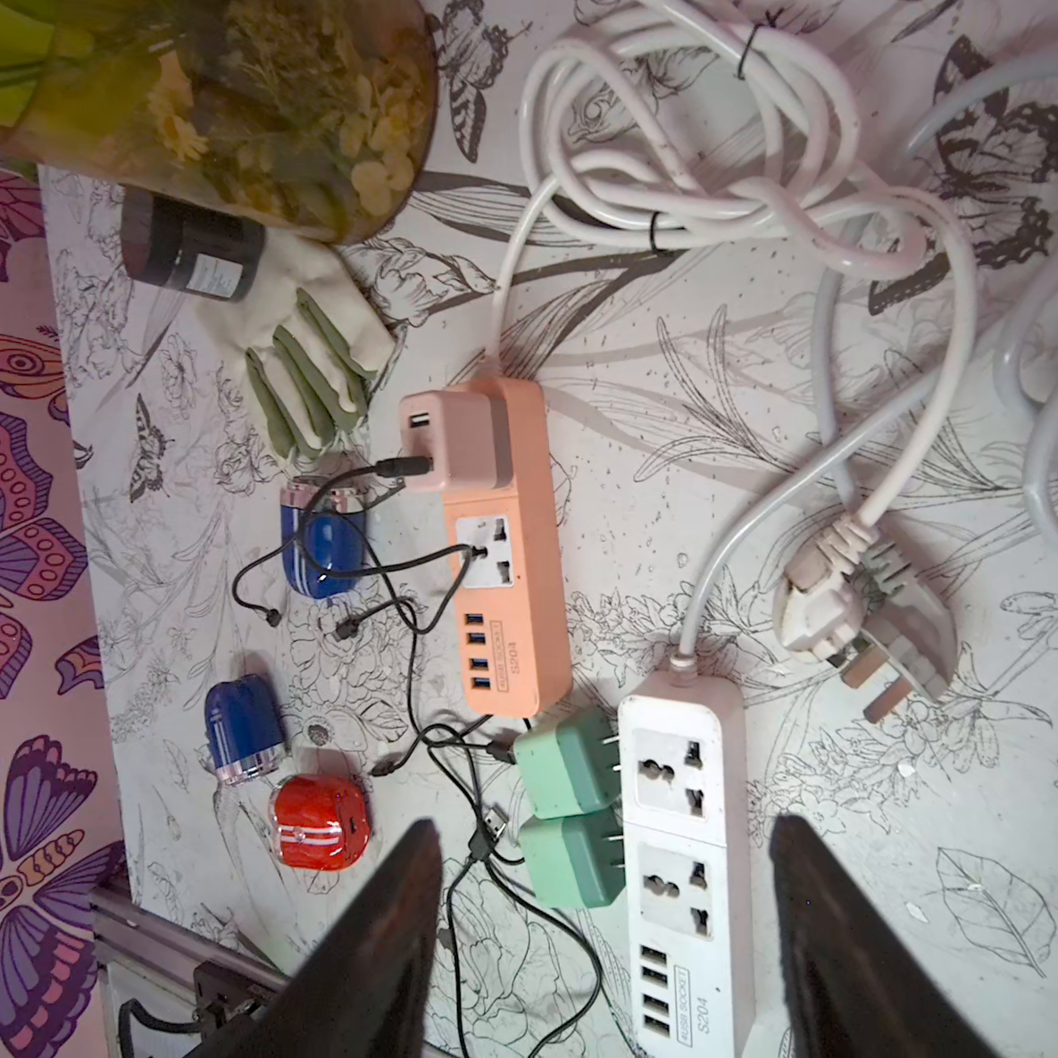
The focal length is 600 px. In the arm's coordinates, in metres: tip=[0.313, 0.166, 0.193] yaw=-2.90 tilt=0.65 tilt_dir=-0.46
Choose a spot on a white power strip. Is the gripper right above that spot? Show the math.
White power strip: pixel (682, 725)
Going straight down, the gripper lands at: (812, 634)
Offset right in the picture ≈ -0.052 m
Offset up in the picture ≈ -0.044 m
Picture right, in the arm's axes = (cos(yaw), sin(yaw)) = (cos(-2.90), sin(-2.90)) = (-0.971, -0.239)
Picture up, in the arm's axes = (-sin(yaw), cos(yaw)) = (0.239, -0.971)
Move = offset right · picture right + offset up · picture up = -0.052 · (-0.971, -0.239) + (-0.044) · (0.239, -0.971) = (0.040, 0.055) m
Target = tip + move = (0.313, 0.166) + (0.040, 0.055) = (0.353, 0.221) m
Length of the move = √(0.040² + 0.055²) = 0.068 m
Lined up (within 0.02 m)? 0.068 ≥ 0.02, so no
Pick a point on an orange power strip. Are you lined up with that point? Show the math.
Orange power strip: pixel (509, 602)
Going straight down, the gripper lands at: (812, 634)
Offset right in the picture ≈ -0.144 m
Offset up in the picture ≈ -0.004 m
Picture right, in the arm's axes = (cos(yaw), sin(yaw)) = (cos(-2.90), sin(-2.90)) = (-0.971, -0.239)
Picture up, in the arm's axes = (-sin(yaw), cos(yaw)) = (0.239, -0.971)
Move = offset right · picture right + offset up · picture up = -0.144 · (-0.971, -0.239) + (-0.004) · (0.239, -0.971) = (0.139, 0.038) m
Target = tip + move = (0.313, 0.166) + (0.139, 0.038) = (0.452, 0.204) m
Length of the move = √(0.139² + 0.038²) = 0.144 m
Lined up (within 0.02 m)? 0.144 ≥ 0.02, so no
